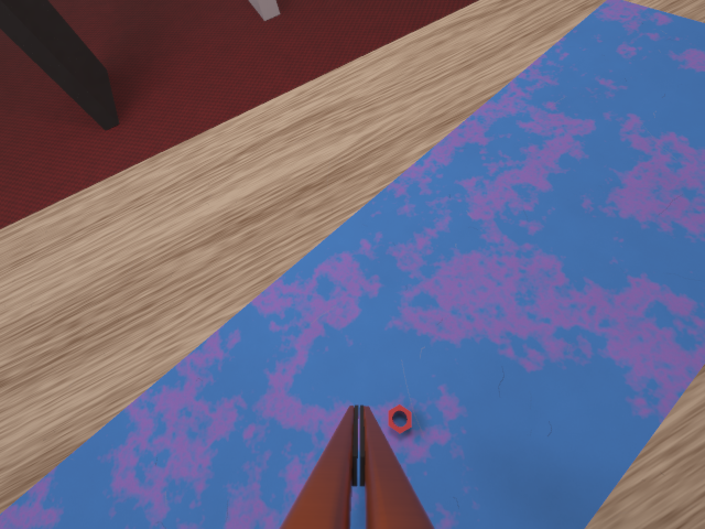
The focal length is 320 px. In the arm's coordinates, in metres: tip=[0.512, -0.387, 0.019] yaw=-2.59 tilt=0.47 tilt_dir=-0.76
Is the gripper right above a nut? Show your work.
Nut: at (391, 419)
Where the gripper would land: (371, 418)
Error right in the image: about 0.013 m
Error up in the image: about -0.001 m
Image right, in the arm's axes = (cos(yaw), sin(yaw)) = (cos(-2.59), sin(-2.59)) = (-0.852, -0.524)
Image up, in the arm's axes = (-sin(yaw), cos(yaw)) = (0.524, -0.852)
Move = error right * image right + error up * image up = 0.013 * (-0.852, -0.524) + (-0.001) * (0.524, -0.852) = (-0.012, -0.006) m
Target = tip + move = (0.512, -0.387) + (-0.012, -0.006) = (0.500, -0.393) m
Length of the move = sqrt((-0.012)^2 + (-0.006)^2) = 0.013 m
Lined up (within 0.02 m)? 0.013 < 0.02, so yes
